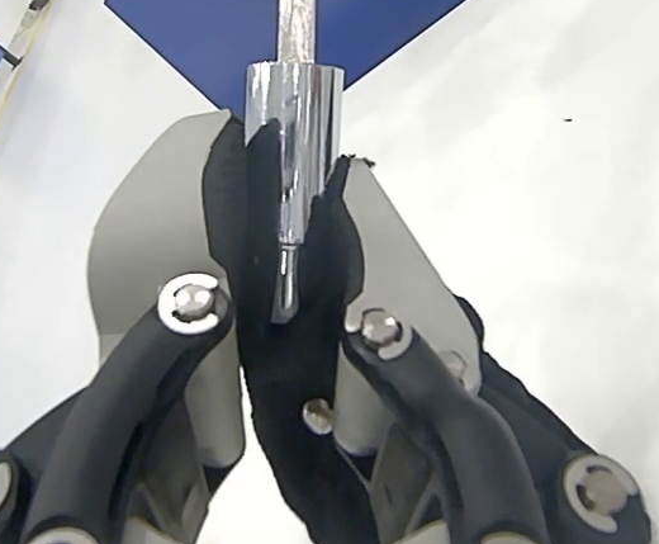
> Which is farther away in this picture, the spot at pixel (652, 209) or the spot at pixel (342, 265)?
the spot at pixel (652, 209)
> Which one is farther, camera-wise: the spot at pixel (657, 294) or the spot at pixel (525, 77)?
the spot at pixel (525, 77)
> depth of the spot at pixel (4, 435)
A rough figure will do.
~192 centimeters
